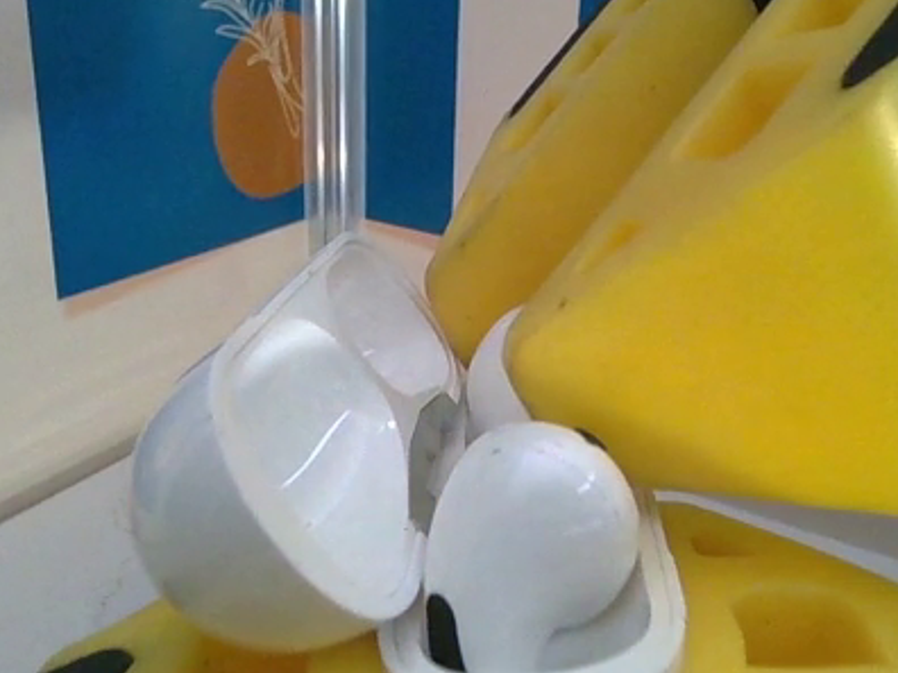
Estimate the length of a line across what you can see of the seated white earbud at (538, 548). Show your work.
Physical size ≈ 1.4 cm
Edge pixels: (427, 548), (636, 548)
Size in the image = 636 - 427 = 209 px
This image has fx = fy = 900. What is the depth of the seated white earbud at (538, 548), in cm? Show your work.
Distance from the camera = focal length * physical size / size in the image = 900 * 1.4 / 209 = 6.0 cm
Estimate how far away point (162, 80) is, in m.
0.667
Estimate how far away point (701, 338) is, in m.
0.061
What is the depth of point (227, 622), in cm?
5.5
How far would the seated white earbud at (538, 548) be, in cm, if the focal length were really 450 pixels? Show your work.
Distance from the camera = focal length * physical size / size in the image = 450 * 1.4 / 209 = 3.0 cm
